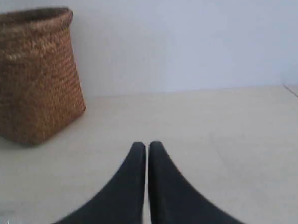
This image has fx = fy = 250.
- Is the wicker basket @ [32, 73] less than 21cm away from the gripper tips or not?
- nope
